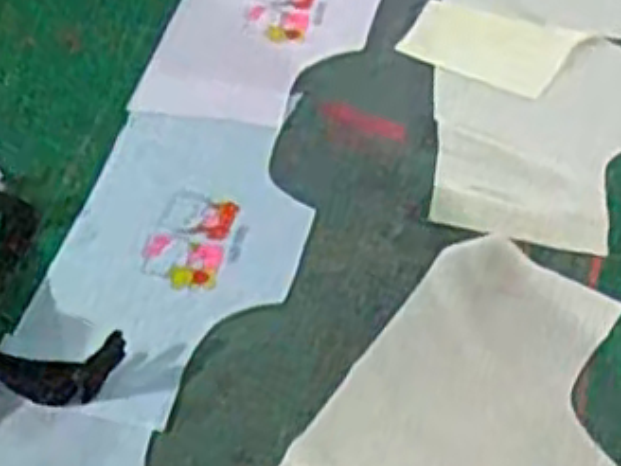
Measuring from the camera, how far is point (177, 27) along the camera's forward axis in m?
0.89

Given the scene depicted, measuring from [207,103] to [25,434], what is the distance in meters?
0.30

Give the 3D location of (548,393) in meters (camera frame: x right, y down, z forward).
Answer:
(0.142, 0.095, 0.657)

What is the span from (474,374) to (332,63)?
306 mm

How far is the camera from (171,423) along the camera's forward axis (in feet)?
2.13

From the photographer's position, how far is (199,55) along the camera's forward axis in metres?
0.88

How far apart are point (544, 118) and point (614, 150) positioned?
56 mm

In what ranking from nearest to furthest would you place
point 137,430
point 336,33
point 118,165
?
1. point 137,430
2. point 118,165
3. point 336,33

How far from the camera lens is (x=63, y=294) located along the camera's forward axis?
0.71 m

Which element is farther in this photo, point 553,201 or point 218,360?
point 553,201

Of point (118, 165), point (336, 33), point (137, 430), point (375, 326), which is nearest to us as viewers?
point (137, 430)

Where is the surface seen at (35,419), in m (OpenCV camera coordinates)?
(-0.158, 0.108, 0.650)

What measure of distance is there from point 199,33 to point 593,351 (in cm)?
41.4

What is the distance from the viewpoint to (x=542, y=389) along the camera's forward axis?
660 mm

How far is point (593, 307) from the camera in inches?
27.07

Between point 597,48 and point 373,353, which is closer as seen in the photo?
point 373,353

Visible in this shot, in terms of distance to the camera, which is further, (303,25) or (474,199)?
(303,25)

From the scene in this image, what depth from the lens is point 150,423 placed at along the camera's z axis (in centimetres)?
64.7

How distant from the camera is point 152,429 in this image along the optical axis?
64.4 centimetres

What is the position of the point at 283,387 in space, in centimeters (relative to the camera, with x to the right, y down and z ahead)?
(-1.7, 9.5, 68.3)

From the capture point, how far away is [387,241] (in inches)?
29.60

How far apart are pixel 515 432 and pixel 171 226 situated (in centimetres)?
27.2

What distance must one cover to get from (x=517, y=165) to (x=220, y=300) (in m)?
0.24
